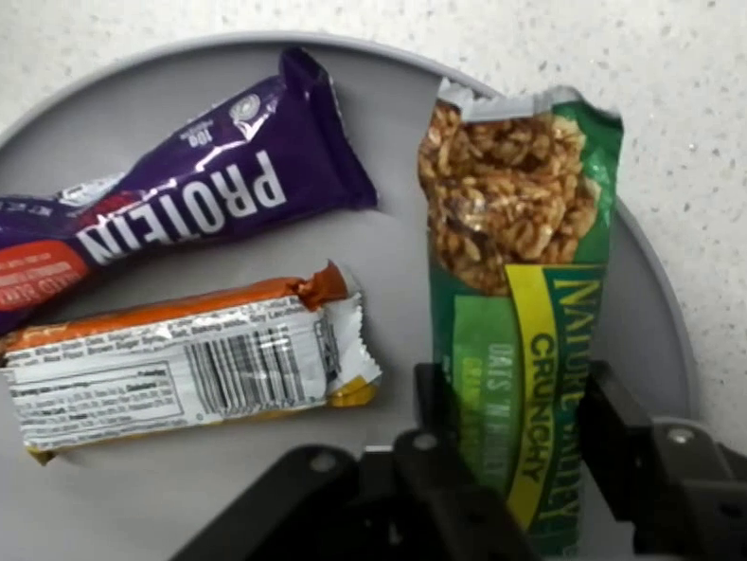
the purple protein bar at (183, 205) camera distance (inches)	7.6
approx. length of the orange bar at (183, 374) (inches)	4.4
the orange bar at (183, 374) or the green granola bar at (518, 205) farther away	orange bar
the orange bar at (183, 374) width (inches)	1.5
